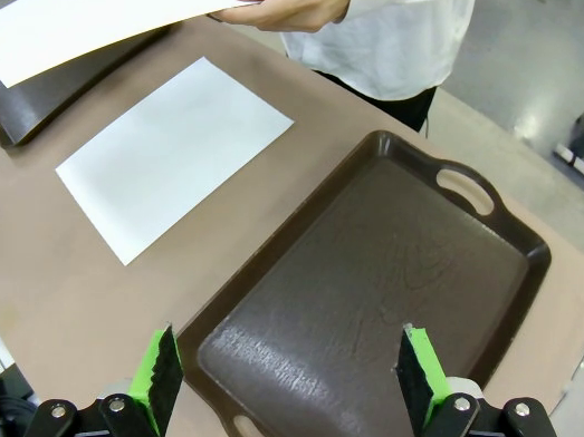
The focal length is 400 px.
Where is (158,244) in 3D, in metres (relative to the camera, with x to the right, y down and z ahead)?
(-0.164, 0.032, 0.475)

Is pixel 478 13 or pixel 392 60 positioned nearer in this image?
pixel 392 60

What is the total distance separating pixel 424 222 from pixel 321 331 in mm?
184

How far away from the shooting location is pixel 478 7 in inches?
83.83

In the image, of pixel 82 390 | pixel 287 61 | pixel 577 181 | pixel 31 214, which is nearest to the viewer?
pixel 82 390

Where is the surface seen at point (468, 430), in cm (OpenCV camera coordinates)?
(4.3, 5.2, 8.2)

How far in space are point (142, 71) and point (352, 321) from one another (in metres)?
0.511

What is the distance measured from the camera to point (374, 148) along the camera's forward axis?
0.512 meters

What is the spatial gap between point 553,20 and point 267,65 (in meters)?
2.678

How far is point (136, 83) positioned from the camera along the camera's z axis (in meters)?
0.600

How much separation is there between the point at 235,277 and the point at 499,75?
202.1cm

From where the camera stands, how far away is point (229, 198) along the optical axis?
501 millimetres

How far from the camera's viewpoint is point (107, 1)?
323 mm

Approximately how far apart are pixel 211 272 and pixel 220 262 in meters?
0.016

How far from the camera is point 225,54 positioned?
62.2cm

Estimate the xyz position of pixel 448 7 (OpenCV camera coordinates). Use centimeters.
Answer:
(23.4, -31.4, 51.4)

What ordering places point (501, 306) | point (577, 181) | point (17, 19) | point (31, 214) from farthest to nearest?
point (577, 181)
point (31, 214)
point (501, 306)
point (17, 19)

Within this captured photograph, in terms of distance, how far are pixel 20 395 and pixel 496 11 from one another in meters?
2.890

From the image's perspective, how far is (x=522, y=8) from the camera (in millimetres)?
2188

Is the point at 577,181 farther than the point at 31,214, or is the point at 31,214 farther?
the point at 577,181

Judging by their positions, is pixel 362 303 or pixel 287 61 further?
pixel 287 61

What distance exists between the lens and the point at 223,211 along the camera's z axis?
0.494 metres

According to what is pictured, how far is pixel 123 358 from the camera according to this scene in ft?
1.355
